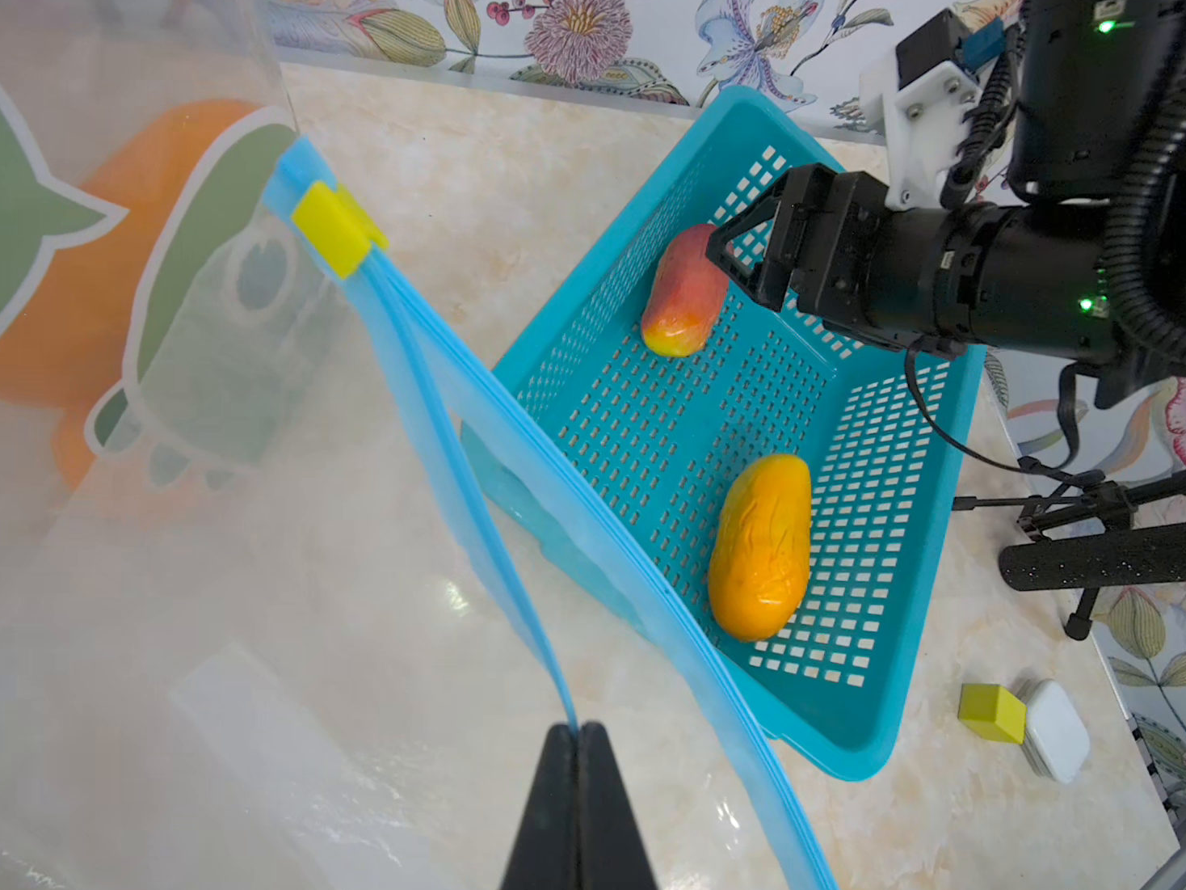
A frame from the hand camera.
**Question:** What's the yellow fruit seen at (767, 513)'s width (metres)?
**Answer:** Probably around 0.058 metres.

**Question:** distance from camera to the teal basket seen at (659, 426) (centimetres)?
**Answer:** 39.5 centimetres from the camera.

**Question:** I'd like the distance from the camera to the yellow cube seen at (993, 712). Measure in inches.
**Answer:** The yellow cube seen at (993, 712) sits about 16.3 inches away.

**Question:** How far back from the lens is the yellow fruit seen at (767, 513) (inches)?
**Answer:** That's 13.7 inches.

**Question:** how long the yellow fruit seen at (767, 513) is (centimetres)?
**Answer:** It's 11.0 centimetres long.

